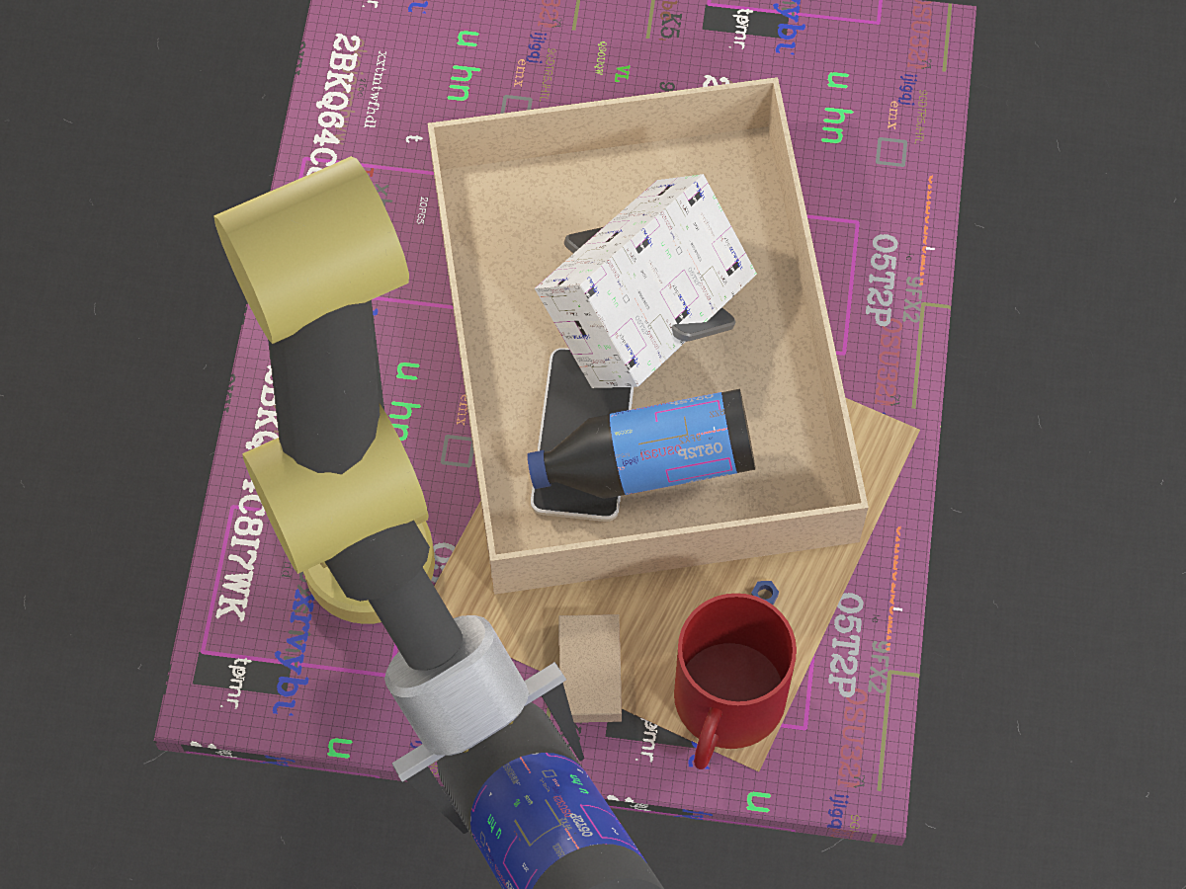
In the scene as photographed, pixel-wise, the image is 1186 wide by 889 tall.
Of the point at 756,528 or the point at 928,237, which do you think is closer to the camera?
the point at 756,528

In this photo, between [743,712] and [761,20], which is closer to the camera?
[743,712]

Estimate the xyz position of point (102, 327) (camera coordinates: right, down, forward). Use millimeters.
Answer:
(-551, -131, 2814)

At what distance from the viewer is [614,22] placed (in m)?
2.25

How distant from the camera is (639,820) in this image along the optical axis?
8.476 feet

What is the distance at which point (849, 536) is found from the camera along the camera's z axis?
2026 millimetres

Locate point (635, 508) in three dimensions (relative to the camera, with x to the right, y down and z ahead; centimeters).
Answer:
(3.4, 5.2, 205.1)

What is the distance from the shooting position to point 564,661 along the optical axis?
6.493 ft

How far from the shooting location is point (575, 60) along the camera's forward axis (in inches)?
87.74

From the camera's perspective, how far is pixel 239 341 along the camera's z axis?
211.9 cm

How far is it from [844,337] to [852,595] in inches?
9.13

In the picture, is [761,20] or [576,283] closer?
[576,283]

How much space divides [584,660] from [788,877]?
2.207 feet

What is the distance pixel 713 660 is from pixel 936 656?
71.2cm

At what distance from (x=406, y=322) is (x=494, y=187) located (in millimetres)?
148

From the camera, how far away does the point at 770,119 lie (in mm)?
2176

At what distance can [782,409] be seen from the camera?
208.6 centimetres
